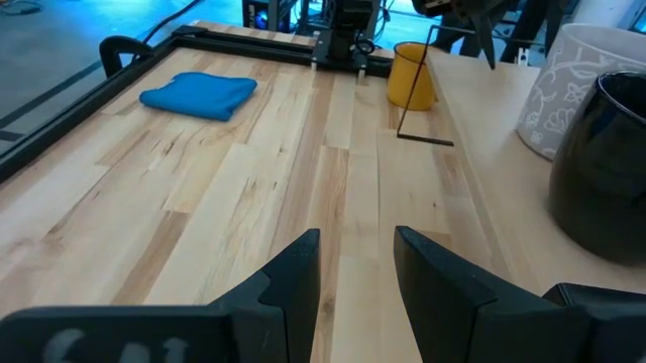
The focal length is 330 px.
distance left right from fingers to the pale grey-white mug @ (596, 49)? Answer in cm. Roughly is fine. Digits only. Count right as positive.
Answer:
18
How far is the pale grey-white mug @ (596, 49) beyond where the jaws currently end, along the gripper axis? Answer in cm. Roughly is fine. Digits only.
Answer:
16
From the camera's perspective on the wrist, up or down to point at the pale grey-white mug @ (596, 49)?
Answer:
up
